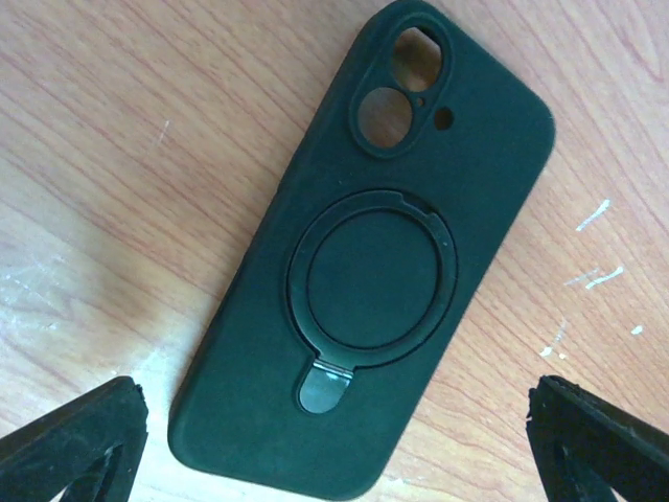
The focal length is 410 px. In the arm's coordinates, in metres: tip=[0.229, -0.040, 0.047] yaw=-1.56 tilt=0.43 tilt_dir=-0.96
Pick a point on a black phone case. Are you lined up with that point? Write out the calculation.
Black phone case: at (370, 253)
Going straight down, the gripper lands at: (302, 351)
Error right in the picture ~ 0.022 m
Error up in the picture ~ 0.029 m
Picture right, in the arm's axes = (cos(yaw), sin(yaw)) = (cos(-1.56), sin(-1.56)) = (0.011, -1.000)
Picture up, in the arm's axes = (-sin(yaw), cos(yaw)) = (1.000, 0.011)
Move = error right * picture right + error up * picture up = 0.022 * (0.011, -1.000) + 0.029 * (1.000, 0.011) = (0.029, -0.022) m
New position = tip + move = (0.229, -0.040) + (0.029, -0.022) = (0.258, -0.062) m
Distance to move = sqrt(0.029**2 + (-0.022)**2) = 0.036 m
Lined up (within 0.02 m)? 0.036 >= 0.02, so no
